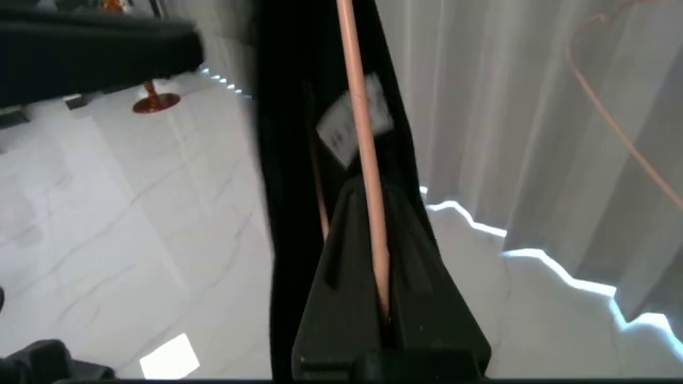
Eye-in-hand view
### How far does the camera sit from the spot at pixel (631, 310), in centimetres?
Approximately 106.2 cm.

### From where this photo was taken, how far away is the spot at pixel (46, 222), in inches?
The depth is 73.5 in.

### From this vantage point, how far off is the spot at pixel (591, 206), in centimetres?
Looks like 105.5 cm.

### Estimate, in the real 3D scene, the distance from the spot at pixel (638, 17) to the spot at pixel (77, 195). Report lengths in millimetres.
Looks like 2597 mm.

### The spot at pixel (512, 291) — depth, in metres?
Approximately 1.244 m.

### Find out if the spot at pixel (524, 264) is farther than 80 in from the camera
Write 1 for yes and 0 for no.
0

